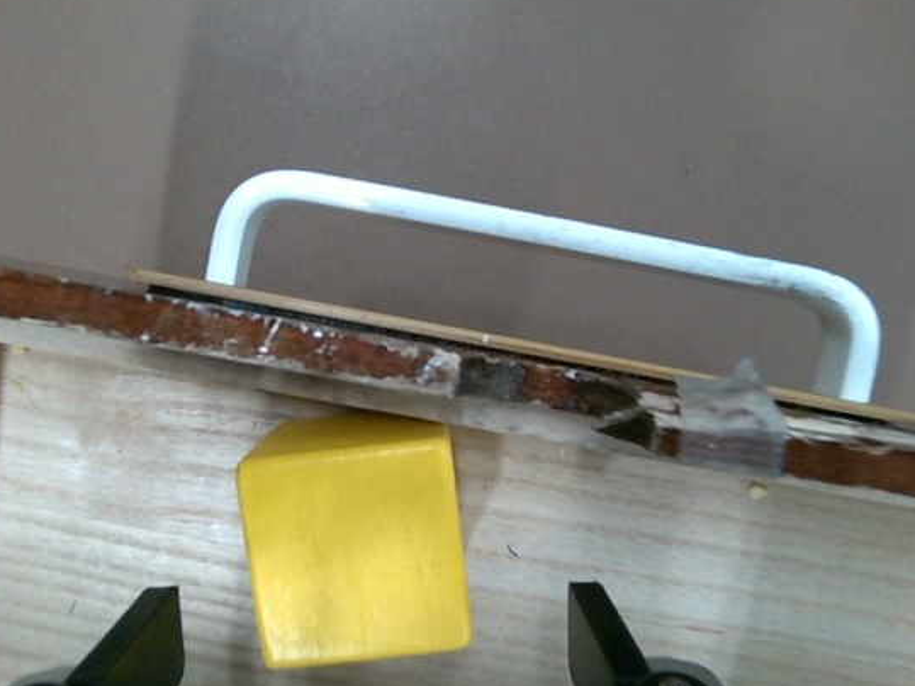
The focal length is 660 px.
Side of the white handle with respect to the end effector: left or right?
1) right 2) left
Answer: 1)
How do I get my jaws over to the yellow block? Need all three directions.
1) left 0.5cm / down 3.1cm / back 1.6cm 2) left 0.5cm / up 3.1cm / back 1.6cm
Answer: 2)
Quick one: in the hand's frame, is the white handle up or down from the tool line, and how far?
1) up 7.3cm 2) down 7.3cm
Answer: 1)
